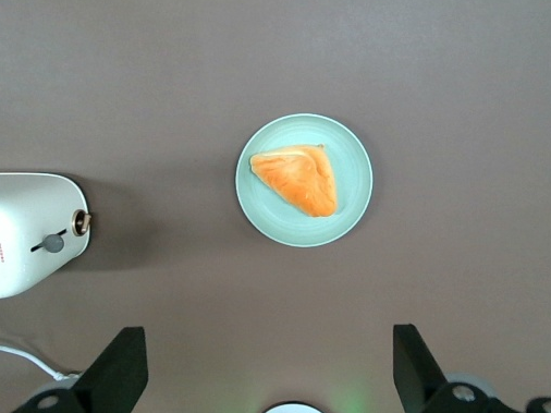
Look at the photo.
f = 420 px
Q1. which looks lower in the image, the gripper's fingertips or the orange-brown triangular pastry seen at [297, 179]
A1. the gripper's fingertips

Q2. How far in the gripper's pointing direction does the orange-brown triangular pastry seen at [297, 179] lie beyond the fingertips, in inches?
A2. 17.0

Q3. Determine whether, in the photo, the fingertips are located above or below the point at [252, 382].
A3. above

